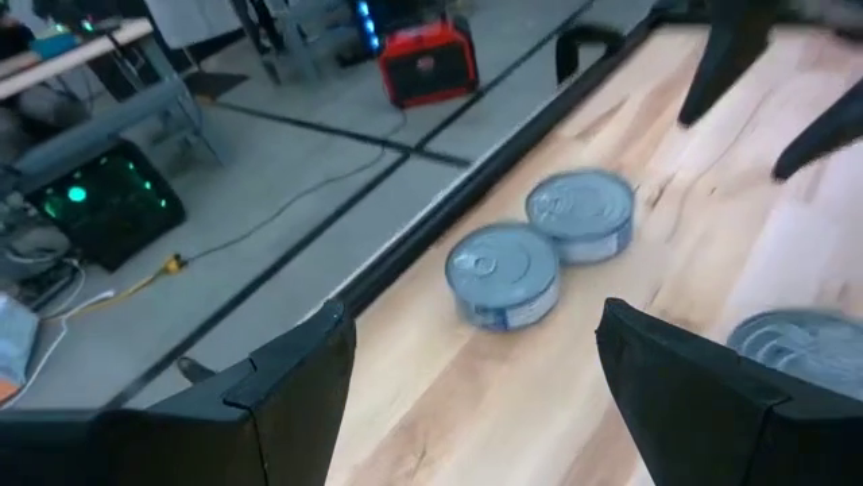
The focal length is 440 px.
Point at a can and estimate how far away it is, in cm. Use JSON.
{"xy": [502, 272], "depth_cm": 33.2}
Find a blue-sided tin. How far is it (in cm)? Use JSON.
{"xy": [804, 342], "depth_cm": 23.8}
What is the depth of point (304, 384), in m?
0.074
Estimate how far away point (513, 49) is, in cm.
291.3
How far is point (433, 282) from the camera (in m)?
0.389
